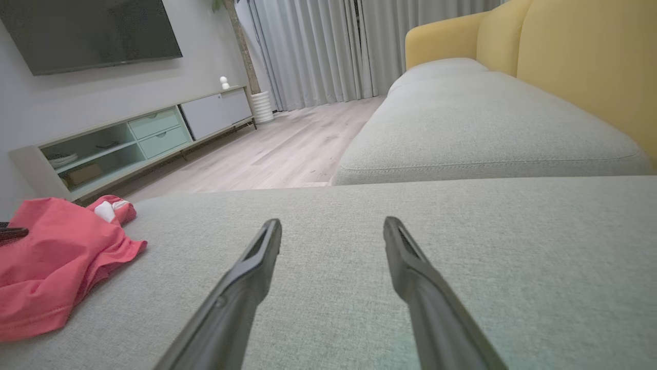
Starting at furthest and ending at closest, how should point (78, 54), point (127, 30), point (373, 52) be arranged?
1. point (373, 52)
2. point (127, 30)
3. point (78, 54)

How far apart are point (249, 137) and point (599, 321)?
281.4 cm

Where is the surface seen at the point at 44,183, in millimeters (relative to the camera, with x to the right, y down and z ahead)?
(-1716, -133, 1446)

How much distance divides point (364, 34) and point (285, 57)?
3.691ft

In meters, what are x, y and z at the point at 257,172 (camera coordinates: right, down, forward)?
(-0.466, -0.215, 1.657)

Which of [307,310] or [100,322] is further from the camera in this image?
[100,322]

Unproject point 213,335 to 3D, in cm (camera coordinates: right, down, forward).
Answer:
(-3.0, 3.4, 6.5)

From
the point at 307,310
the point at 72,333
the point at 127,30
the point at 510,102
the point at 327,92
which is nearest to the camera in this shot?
the point at 307,310

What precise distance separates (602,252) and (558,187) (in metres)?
0.12

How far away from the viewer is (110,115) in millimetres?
1904

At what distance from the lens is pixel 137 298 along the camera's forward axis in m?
0.23

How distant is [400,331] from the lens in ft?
0.50

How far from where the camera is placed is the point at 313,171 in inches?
58.11

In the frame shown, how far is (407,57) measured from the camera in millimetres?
2394

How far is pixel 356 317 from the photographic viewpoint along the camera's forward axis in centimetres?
16.7

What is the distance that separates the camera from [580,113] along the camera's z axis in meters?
0.51

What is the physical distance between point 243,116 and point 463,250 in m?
2.96

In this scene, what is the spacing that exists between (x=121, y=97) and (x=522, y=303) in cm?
271.3

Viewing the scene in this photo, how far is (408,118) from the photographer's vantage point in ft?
2.14

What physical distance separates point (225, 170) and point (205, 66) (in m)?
1.66

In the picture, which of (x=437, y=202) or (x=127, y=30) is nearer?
(x=437, y=202)

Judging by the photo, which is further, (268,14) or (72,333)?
(268,14)

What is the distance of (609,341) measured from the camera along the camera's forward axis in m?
0.12
